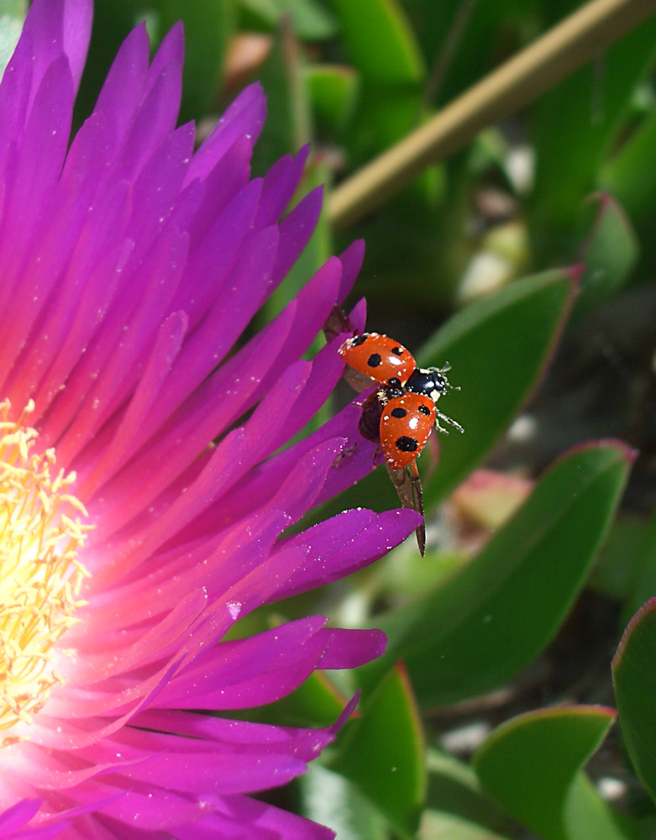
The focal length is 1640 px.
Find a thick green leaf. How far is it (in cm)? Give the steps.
Position in the image: (509, 585)
Endpoints: (416, 691), (627, 452)
Size in the image = sqrt((627 - 416)**2 + (691 - 452)**2) = 319 px
Actual size ~ 1.9 cm
Distance from the camera = focal length * actual size / size in the image = 1640 * 1.9 / 319 = 9.8 cm
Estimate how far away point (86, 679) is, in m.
0.094
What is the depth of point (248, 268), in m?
0.090
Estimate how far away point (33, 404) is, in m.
0.103
